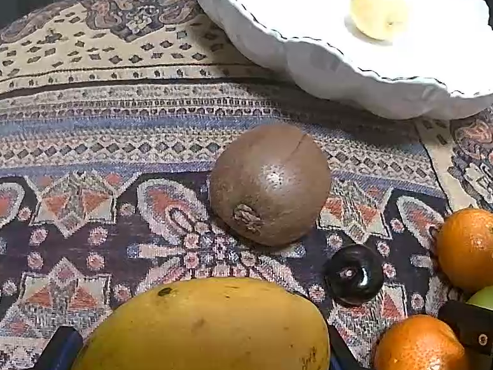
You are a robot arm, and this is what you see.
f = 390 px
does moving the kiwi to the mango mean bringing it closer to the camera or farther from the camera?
Closer
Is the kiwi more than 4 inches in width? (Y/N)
N
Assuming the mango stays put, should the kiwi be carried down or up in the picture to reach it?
Down
